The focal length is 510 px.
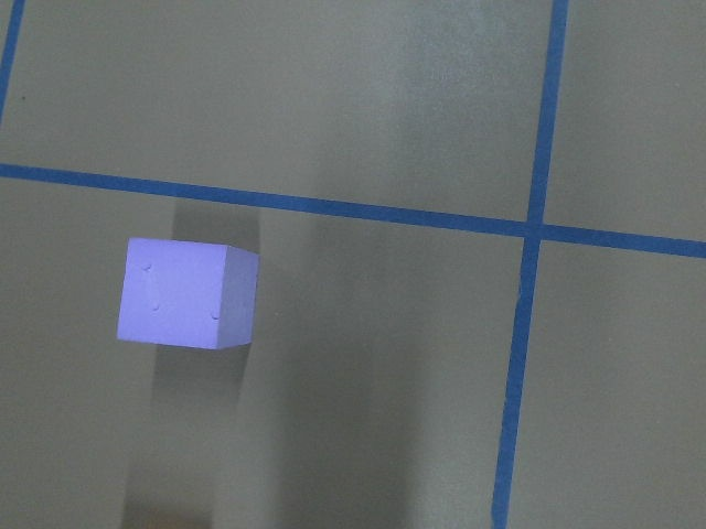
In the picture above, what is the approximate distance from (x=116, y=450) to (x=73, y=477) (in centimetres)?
3.8

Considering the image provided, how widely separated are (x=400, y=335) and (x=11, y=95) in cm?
34.9

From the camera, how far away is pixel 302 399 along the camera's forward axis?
1.126ft

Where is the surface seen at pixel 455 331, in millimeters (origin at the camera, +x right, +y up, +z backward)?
(67, -45, -335)

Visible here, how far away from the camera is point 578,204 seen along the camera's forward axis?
0.331 metres

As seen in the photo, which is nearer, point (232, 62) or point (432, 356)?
point (432, 356)

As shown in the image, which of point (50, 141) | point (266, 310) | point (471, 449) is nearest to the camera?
point (471, 449)

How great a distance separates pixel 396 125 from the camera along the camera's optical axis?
351 millimetres

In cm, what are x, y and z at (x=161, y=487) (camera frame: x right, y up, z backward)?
(-13.2, -15.6, -35.0)

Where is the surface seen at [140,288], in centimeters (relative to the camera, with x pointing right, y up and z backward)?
(-12.5, -1.5, -30.0)

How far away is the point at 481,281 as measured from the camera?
33.5cm

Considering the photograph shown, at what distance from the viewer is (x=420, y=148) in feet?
1.139

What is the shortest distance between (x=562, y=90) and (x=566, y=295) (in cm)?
13.6

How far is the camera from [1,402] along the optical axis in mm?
371

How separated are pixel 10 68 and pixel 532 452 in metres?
0.472

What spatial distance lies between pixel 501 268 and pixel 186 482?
0.846 feet

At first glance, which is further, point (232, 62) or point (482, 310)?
point (232, 62)

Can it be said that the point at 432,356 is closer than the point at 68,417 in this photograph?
Yes

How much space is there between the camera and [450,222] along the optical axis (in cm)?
34.1

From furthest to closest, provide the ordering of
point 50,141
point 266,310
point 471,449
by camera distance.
point 50,141
point 266,310
point 471,449

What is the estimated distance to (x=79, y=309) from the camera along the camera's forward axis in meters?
0.369

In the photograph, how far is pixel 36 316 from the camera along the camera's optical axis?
373 millimetres

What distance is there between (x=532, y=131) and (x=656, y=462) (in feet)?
0.732
